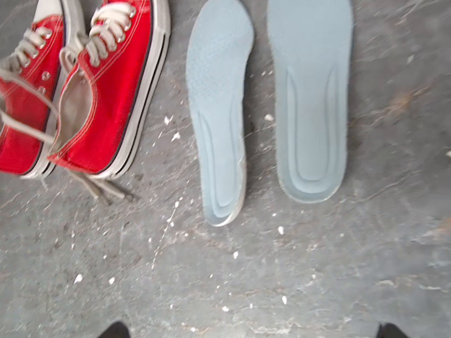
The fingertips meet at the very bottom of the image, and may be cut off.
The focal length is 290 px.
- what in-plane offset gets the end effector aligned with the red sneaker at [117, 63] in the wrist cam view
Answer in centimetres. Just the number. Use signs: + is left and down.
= 15.5, -4.2
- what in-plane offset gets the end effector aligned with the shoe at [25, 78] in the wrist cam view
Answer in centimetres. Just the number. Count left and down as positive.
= 30.5, -1.8
